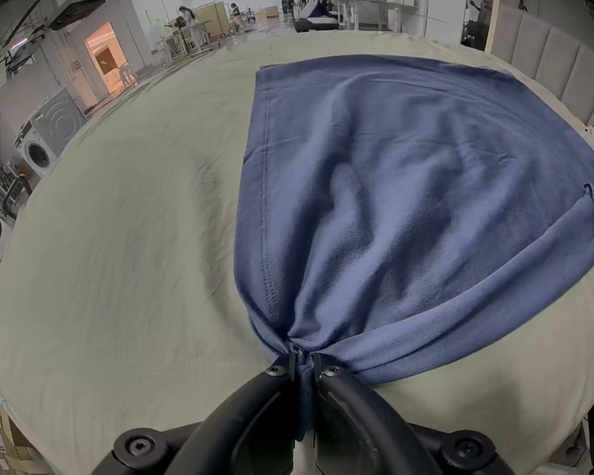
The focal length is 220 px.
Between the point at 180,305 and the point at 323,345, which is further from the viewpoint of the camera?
the point at 180,305

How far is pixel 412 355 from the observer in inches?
3.55

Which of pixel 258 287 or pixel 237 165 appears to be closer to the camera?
pixel 258 287

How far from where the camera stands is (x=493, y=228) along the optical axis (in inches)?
4.36

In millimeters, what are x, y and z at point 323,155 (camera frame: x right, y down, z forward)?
(18, -58, 151)

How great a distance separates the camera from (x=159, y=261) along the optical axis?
0.14 m

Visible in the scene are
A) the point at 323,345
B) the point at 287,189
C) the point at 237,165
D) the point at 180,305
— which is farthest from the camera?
the point at 237,165

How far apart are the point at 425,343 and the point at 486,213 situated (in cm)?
9.7

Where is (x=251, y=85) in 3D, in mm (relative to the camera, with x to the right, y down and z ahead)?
(-68, -225, 281)

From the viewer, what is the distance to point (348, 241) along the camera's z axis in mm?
116

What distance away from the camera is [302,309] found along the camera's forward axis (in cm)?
10.7

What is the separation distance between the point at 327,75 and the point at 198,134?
0.18 metres

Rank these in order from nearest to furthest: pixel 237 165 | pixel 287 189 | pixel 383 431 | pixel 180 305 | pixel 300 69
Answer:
pixel 383 431 < pixel 180 305 < pixel 287 189 < pixel 237 165 < pixel 300 69

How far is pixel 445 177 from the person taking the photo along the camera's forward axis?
13.5 centimetres

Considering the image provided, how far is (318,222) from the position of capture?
0.13 metres

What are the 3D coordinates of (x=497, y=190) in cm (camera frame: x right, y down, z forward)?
(15.1, -4.1, 12.4)

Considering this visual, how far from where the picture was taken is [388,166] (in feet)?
0.48

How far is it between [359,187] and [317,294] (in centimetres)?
7.3

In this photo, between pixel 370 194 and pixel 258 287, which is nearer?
pixel 258 287

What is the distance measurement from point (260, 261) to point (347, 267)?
0.153 feet

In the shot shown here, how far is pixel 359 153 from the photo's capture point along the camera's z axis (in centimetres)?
15.6

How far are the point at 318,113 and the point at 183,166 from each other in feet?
0.44

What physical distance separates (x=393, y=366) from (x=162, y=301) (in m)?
0.14
